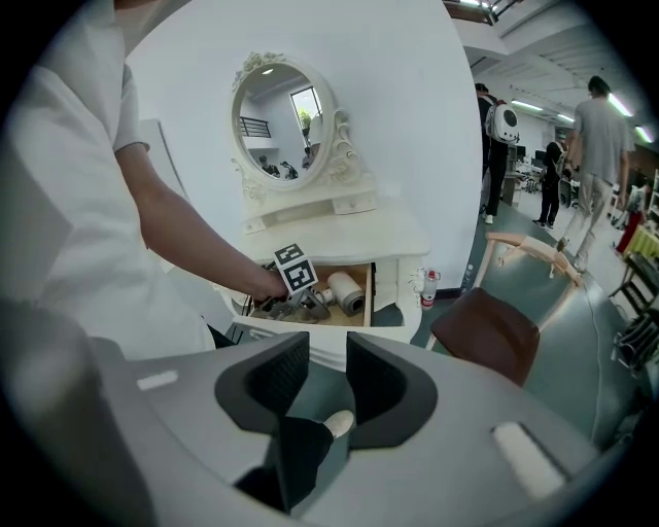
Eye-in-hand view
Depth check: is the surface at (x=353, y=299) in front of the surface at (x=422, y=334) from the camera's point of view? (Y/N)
Y
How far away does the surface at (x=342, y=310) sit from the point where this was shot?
39.9 centimetres
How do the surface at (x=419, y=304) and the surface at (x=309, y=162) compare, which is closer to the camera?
The surface at (x=419, y=304)
